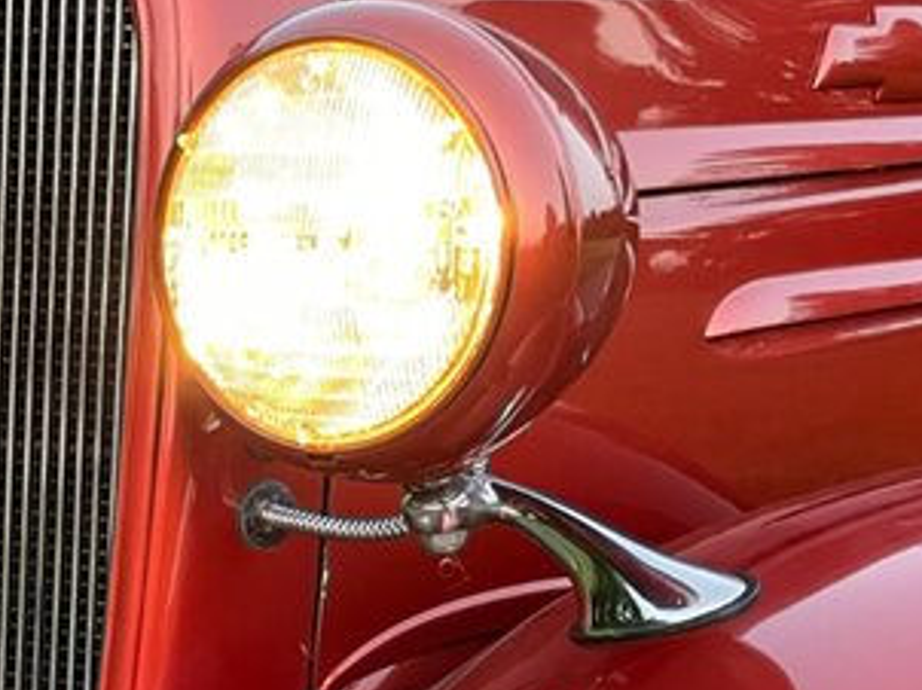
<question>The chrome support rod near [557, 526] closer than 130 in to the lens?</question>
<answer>yes</answer>
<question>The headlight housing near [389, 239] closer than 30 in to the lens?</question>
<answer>no</answer>
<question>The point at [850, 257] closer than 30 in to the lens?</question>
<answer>no</answer>
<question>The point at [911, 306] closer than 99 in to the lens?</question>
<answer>yes</answer>
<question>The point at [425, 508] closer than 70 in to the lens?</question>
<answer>yes</answer>
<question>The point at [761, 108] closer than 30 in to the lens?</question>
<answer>no</answer>
